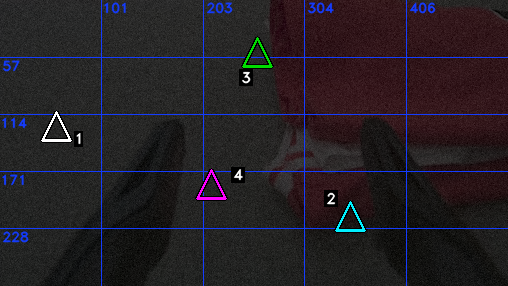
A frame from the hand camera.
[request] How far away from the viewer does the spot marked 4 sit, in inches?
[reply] around 8.6 inches
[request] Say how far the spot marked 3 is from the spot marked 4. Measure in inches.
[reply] around 5.1 inches
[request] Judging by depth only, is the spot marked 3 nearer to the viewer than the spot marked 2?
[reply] no
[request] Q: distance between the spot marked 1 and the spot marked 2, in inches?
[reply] around 6.6 inches
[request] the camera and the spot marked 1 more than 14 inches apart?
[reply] no
